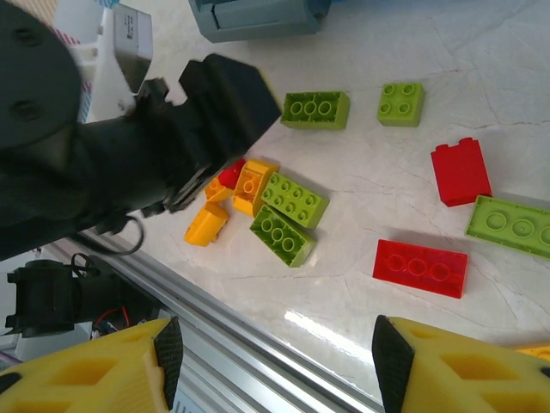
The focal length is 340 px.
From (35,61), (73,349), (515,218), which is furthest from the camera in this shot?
(515,218)

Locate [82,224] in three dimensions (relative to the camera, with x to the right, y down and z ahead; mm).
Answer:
(-98, 9, 174)

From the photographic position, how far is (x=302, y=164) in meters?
0.350

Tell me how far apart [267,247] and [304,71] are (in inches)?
7.60

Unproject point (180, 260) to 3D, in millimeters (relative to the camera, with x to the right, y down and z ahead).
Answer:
(-116, 68, 436)

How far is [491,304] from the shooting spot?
241mm

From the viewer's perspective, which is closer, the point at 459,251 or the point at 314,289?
the point at 459,251

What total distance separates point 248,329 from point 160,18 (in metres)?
0.498

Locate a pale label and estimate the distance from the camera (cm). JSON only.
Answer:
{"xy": [125, 35], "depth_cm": 20.7}

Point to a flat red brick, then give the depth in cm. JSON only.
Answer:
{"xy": [421, 269], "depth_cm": 25.2}

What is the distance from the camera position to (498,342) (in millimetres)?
236

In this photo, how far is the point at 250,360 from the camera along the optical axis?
35.5cm

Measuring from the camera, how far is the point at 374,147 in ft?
1.010

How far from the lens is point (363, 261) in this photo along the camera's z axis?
0.299m

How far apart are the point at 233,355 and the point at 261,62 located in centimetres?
33.9

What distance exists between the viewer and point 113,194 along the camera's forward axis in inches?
7.01

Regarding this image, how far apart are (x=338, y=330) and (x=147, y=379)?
0.853 ft

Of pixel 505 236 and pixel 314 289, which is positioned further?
pixel 314 289

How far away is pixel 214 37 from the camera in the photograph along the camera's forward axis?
39.3cm
